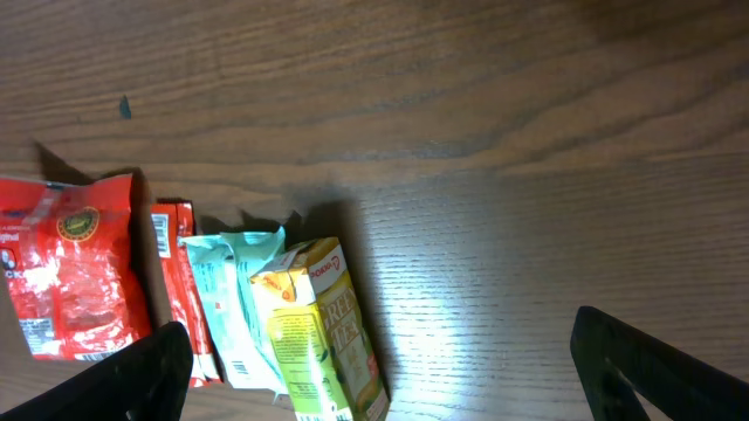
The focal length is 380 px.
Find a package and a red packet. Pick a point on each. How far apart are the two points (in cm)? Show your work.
Package: pixel (76, 292), depth ≈ 28.0 cm
Red packet: pixel (170, 215), depth ≈ 28.1 cm
Gap in the image plane ≈ 9.0 cm
Depth gap = 28.1 - 28.0 = 0.1 cm
Distance = √(gap in the image plane² + depth gap²) = √(9.0² + 0.1²) = 9.0 cm
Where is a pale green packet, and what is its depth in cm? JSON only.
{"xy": [251, 366], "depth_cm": 27.0}
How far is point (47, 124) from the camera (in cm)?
30.0
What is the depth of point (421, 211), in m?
0.24
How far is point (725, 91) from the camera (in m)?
0.18
